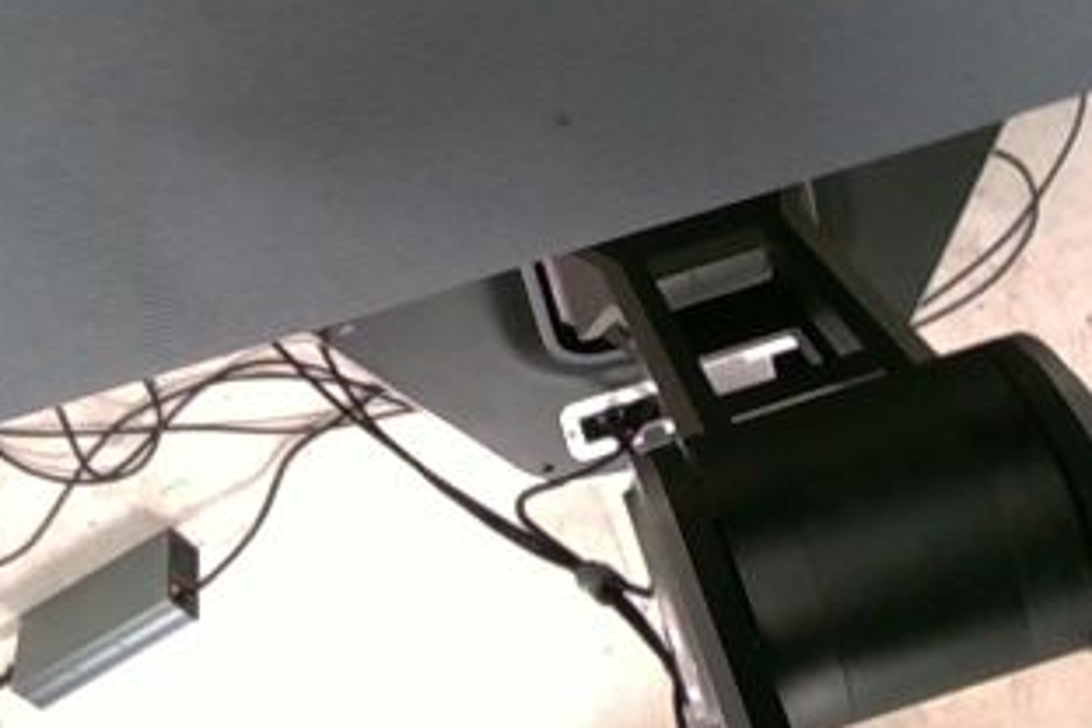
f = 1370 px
(1) Does the small grey box measure less than 0.2m from side to side? (Y/N)
Solution: Y
(2) Could you tell me how long the small grey box is in the real world? Tell me briefly.
Solution: Judging from the image, the small grey box is about 0.22m long.
(3) The small grey box is how far from the camera? Tell me briefly.
Solution: The range from the camera to the small grey box is 1.39m.
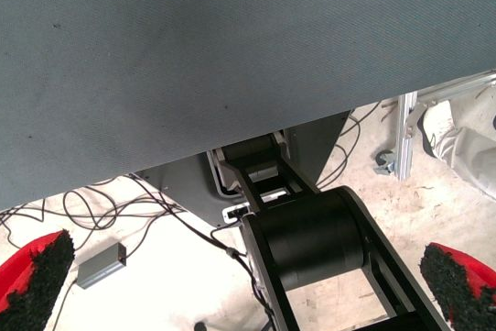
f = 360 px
(4) The small grey box is how far from the camera? Tell me briefly.
Solution: The range from the camera to the small grey box is 1.38m.
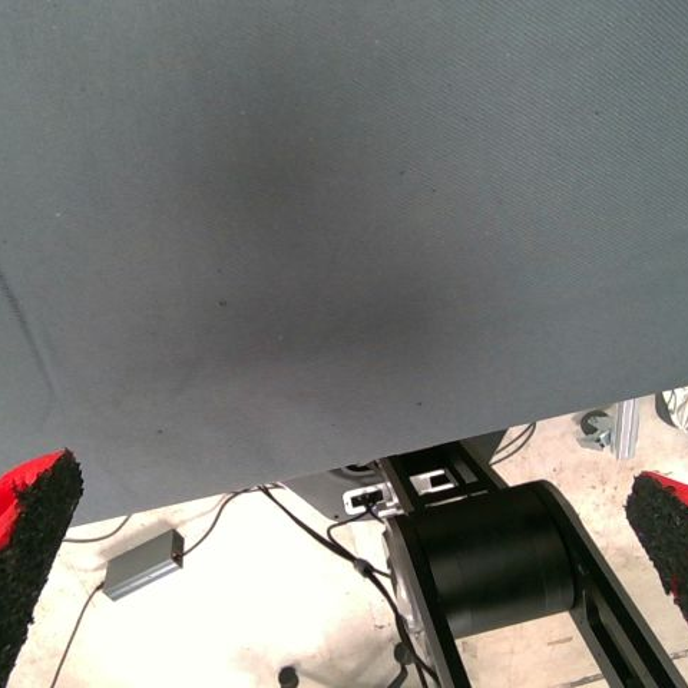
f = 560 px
(5) The small grey box is how far from the camera? Tell me briefly.
Solution: The range from the camera to the small grey box is 1.37m.
